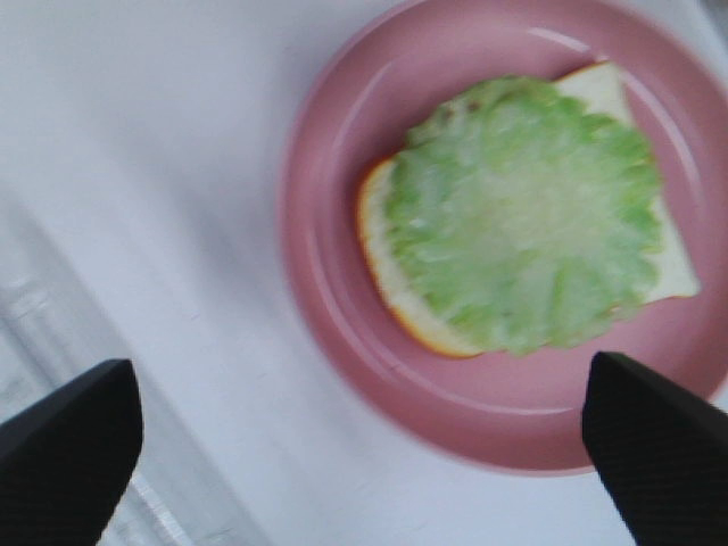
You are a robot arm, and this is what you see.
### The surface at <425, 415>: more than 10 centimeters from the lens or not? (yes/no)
yes

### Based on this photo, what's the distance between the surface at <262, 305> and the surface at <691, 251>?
about 20 centimeters

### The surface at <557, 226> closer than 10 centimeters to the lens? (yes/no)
no

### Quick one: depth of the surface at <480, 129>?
about 22 centimeters

